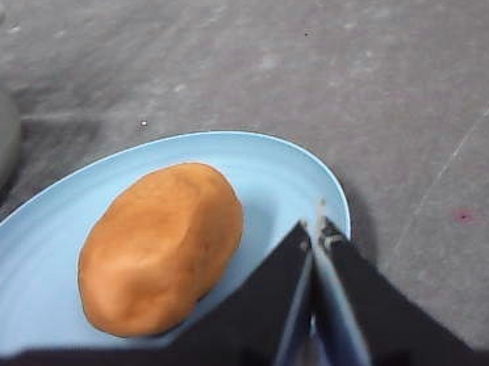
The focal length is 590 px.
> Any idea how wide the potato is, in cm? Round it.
6 cm
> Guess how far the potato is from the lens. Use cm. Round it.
25 cm
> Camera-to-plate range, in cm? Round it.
31 cm
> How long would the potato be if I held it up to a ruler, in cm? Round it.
9 cm
